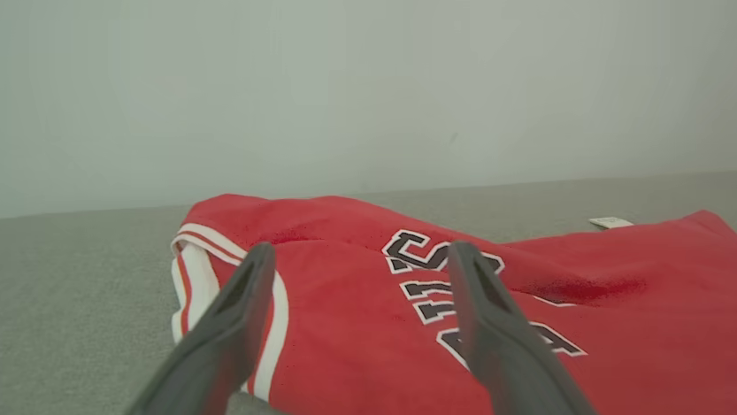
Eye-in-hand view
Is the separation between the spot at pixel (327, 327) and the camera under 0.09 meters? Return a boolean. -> False
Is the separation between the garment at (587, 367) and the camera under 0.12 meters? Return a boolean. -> False
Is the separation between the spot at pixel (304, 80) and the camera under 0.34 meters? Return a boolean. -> False
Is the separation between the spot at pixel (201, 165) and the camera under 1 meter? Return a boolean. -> True
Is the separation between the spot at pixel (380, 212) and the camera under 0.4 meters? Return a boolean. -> True
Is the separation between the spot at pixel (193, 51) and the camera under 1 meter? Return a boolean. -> True
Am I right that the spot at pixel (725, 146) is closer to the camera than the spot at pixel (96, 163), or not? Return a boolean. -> False
